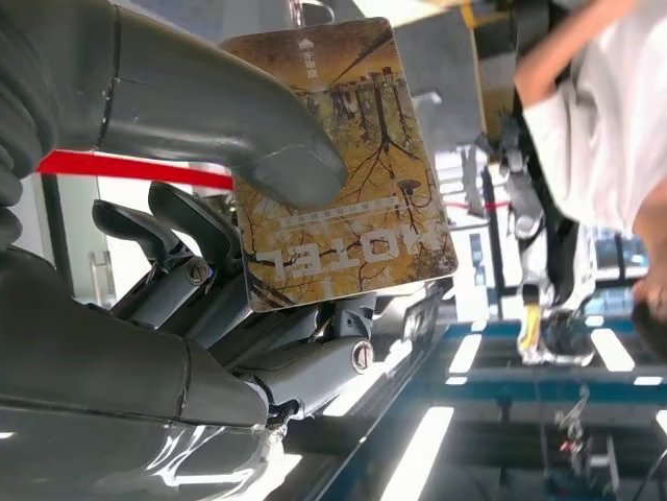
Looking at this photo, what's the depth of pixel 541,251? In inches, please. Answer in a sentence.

The camera is separated from pixel 541,251 by 68.2 inches.

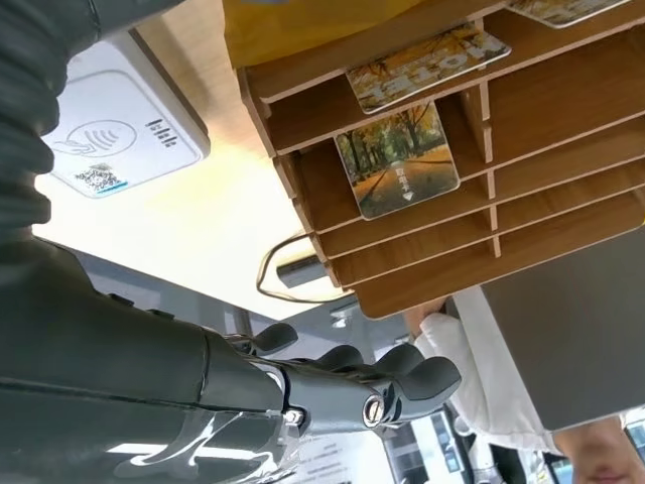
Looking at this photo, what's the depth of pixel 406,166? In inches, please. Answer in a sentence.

The camera is separated from pixel 406,166 by 8.9 inches.

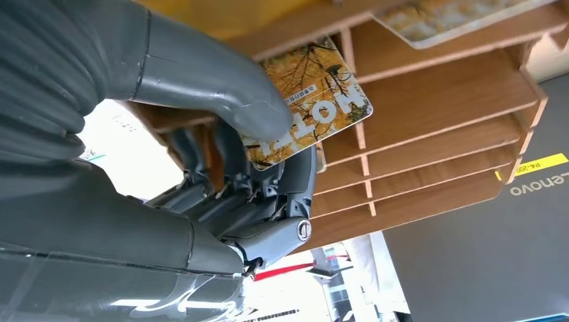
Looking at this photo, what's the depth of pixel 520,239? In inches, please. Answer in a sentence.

The camera is separated from pixel 520,239 by 11.6 inches.

